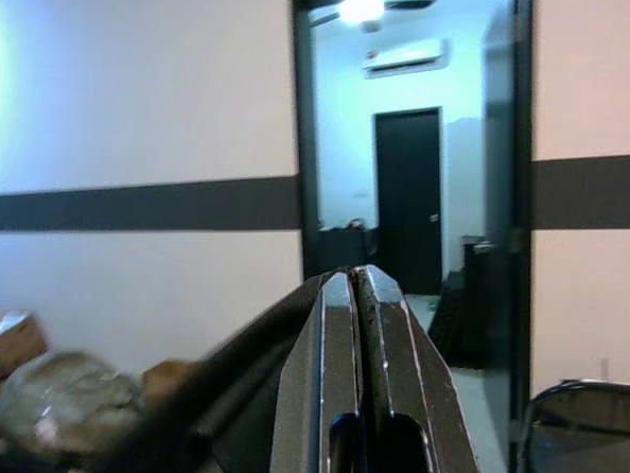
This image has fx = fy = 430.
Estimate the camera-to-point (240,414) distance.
~10.6 cm
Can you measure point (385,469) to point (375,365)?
~1.5 cm
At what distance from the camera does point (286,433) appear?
~6.5 cm
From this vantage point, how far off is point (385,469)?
~6.3 cm
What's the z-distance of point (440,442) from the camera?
~5.9 cm
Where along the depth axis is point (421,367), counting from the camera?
~7.0 cm
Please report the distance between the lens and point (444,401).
~6.5 cm
